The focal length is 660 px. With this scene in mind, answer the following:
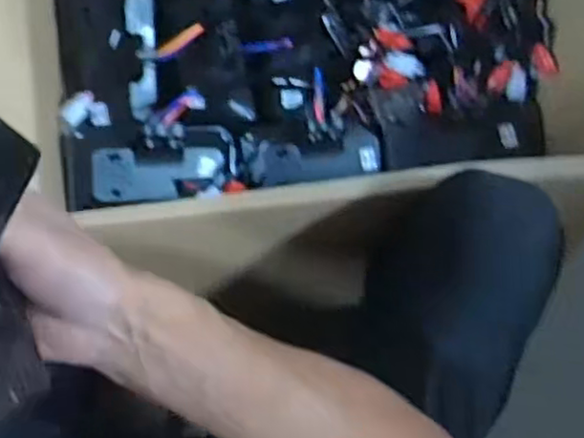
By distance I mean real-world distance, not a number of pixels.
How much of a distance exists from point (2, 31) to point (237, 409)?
1.118 feet

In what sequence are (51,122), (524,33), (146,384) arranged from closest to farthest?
(146,384) → (51,122) → (524,33)

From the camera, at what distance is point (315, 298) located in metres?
0.54

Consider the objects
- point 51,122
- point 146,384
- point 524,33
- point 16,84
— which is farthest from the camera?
point 524,33

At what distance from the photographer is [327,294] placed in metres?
0.54

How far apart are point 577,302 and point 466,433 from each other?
86.5cm

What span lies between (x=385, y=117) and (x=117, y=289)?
39.7 cm

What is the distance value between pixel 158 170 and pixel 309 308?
193 millimetres

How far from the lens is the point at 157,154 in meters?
0.61

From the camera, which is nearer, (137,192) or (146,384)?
(146,384)

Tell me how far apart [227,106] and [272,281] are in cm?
21.1

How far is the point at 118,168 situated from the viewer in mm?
594

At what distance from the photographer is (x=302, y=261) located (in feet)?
1.77

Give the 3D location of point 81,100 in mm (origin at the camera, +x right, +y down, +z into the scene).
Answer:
(-196, -111, 616)

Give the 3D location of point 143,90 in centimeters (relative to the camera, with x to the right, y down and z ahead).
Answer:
(-14.5, -12.6, 64.6)

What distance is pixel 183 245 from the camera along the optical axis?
54.1 cm

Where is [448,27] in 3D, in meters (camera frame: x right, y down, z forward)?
(0.163, -0.200, 0.694)

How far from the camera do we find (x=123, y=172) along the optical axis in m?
0.59

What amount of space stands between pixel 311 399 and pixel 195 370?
0.07 meters

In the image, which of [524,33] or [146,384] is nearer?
[146,384]

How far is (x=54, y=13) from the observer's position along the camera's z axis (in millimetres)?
650

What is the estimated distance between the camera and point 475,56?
0.71m

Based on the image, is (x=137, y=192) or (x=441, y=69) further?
(x=441, y=69)
